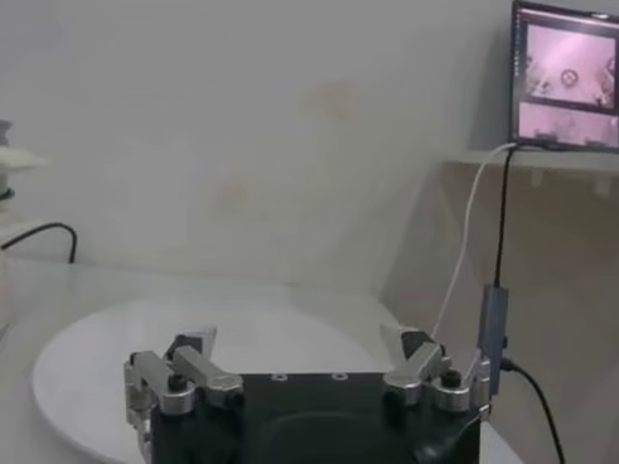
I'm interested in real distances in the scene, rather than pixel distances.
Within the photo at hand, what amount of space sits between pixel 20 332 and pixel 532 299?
0.80m

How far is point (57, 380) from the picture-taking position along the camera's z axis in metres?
0.32

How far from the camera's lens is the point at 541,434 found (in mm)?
822

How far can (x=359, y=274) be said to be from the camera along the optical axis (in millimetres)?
750

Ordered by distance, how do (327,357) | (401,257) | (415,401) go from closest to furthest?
(415,401)
(327,357)
(401,257)

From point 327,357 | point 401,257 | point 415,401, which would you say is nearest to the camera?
point 415,401

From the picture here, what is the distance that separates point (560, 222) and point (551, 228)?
1.9 centimetres

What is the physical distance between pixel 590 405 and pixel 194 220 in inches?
32.92

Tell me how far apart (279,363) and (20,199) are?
523 millimetres

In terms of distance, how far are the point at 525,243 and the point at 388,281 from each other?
9.79 inches

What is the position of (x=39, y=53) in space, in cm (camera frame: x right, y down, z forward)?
(-42.3, -28.0, 62.2)

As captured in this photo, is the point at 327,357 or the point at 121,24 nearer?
the point at 327,357

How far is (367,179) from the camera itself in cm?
72.5

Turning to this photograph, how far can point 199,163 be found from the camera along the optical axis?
0.68 meters

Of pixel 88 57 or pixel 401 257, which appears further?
pixel 401 257

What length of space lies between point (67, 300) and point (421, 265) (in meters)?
0.57

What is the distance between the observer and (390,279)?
76.0 cm

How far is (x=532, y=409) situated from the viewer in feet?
2.64

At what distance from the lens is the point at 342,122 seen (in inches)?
27.64

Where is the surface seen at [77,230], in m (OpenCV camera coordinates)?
(-0.388, -0.003, 0.666)

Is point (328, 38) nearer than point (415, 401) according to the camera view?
No

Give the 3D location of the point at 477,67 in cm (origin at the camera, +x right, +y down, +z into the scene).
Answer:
(28.1, -27.7, 72.2)

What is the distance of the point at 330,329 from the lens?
0.49m
